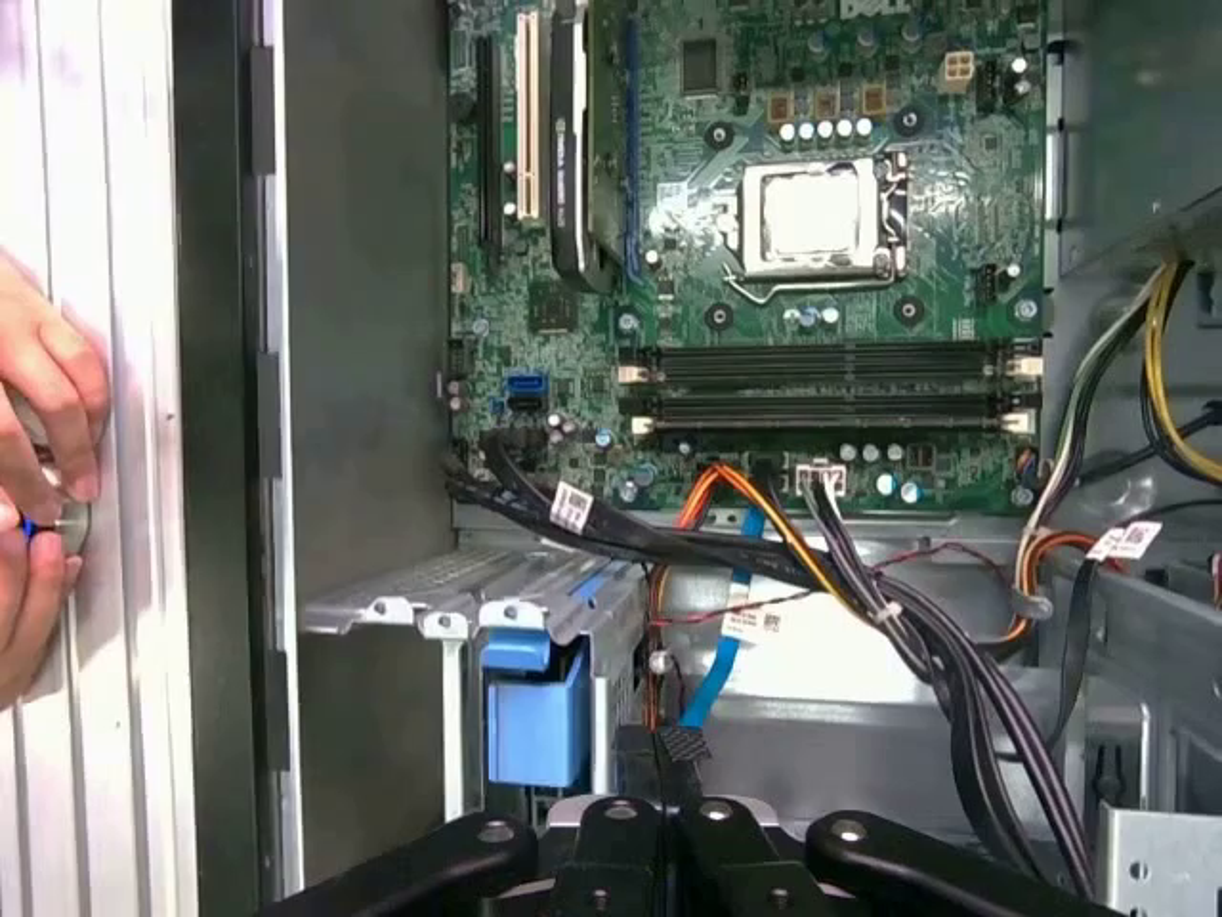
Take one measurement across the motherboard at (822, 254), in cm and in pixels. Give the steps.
Real size ≈ 24.3 cm
Opposite edges: (451, 250), (1040, 257)
Size in pixels = √((1040 − 451)² + (257 − 250)²) = 589 px
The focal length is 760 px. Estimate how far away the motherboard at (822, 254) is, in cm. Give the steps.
Depth = focal length × real size ÷ size in pixels = 760 × 24.3 ÷ 589 = 31.4 cm
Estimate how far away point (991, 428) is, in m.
0.292
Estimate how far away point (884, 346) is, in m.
0.297
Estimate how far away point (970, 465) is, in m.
0.299
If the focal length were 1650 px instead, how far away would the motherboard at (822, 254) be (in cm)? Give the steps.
Depth = focal length × real size ÷ size in pixels = 1650 × 24.3 ÷ 589 = 68.1 cm
